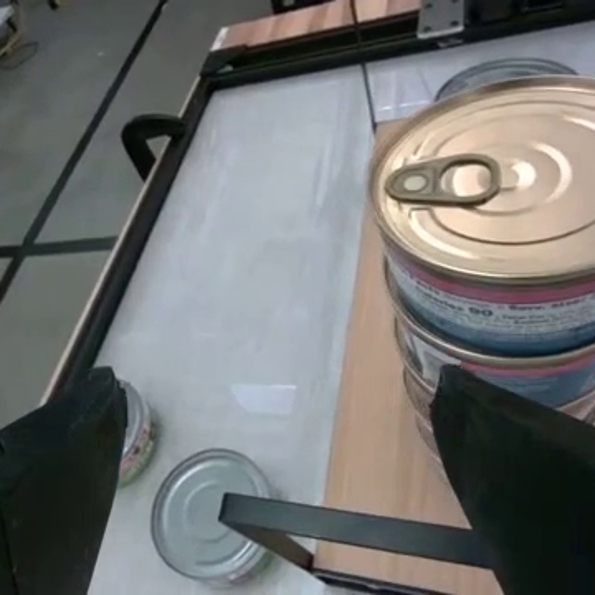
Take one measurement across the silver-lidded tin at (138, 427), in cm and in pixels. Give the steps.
Actual size ≈ 6.7 cm
Endpoints: (138, 392), (138, 475)
Size in pixels = 475 − 392 = 83 px
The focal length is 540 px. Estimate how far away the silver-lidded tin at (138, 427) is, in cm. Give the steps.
Depth = focal length × actual size / size in pixels = 540 × 6.7 / 83 = 43.6 cm
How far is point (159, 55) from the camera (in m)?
3.17
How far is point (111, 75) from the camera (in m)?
3.25
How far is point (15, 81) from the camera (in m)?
3.76
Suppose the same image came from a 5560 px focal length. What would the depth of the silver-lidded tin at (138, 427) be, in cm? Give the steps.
Depth = focal length × actual size / size in pixels = 5560 × 6.7 / 83 = 448.8 cm
